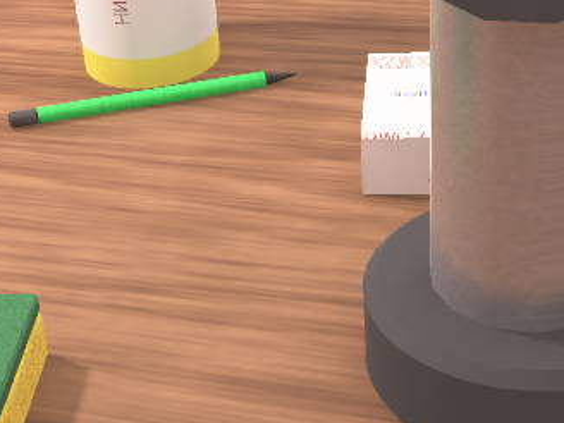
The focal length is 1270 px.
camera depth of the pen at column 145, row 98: 563 mm
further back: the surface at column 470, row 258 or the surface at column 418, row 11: The surface at column 418, row 11
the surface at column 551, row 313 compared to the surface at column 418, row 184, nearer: The surface at column 551, row 313
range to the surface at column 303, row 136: 536 mm
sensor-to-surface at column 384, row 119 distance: 489 mm
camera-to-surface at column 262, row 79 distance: 571 mm
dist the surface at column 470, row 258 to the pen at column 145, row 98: 241 mm
